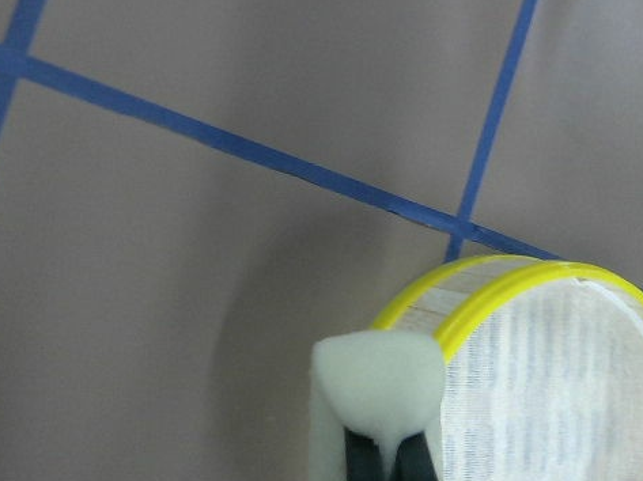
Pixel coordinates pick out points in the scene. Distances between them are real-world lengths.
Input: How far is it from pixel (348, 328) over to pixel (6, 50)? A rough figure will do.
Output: 21 cm
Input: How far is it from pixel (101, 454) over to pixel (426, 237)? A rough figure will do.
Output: It's about 20 cm.
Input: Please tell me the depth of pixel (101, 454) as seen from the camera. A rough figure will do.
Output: About 29 cm.
